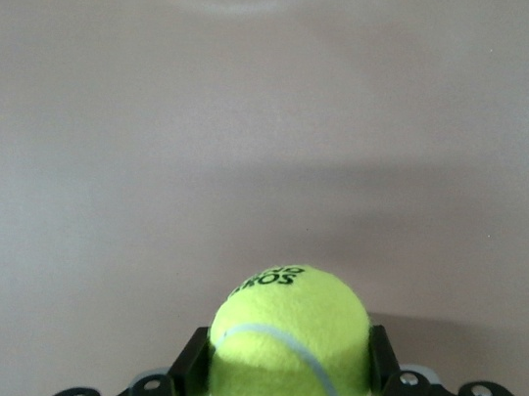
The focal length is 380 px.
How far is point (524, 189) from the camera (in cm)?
37.1
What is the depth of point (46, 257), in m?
0.734
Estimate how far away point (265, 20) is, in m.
0.467
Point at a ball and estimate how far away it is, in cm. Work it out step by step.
Location: (290, 331)
Edges: (212, 351), (367, 351)
Span in pixels = 367 − 212 = 155 px
True span ≈ 5.6 cm
Distance = focal length × true span / span in pixels = 380 × 5.6 / 155 = 13.7 cm
